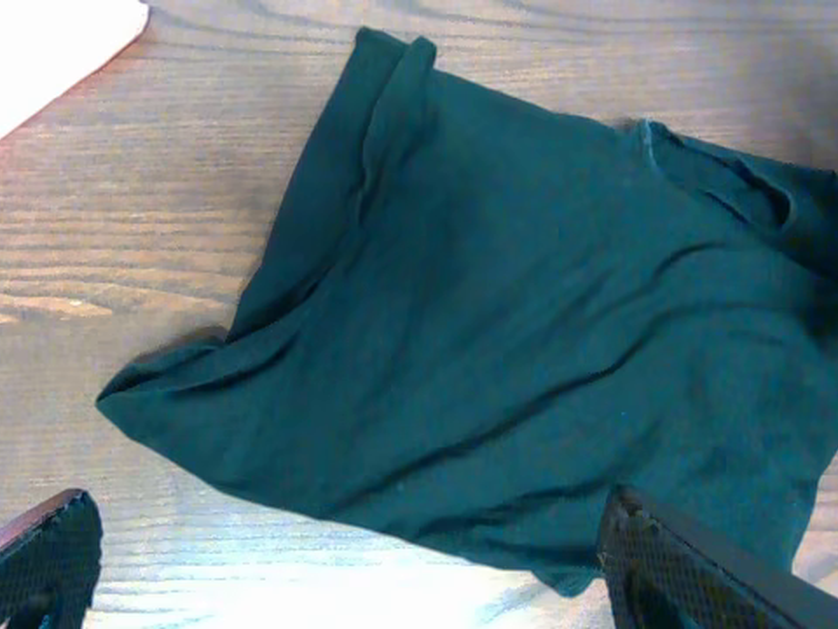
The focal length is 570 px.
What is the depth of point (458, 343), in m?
0.370
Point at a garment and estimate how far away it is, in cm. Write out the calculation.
Pixel: (563, 297)
Edges: (435, 547), (575, 117)
Span in the image = √((575 - 435)² + (547 - 117)²) = 452 px
Real span ≈ 31.7 cm
Depth = focal length × real span / span in the image = 570 × 31.7 / 452 = 40.0 cm
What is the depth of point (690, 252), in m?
0.397
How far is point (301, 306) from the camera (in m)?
0.368
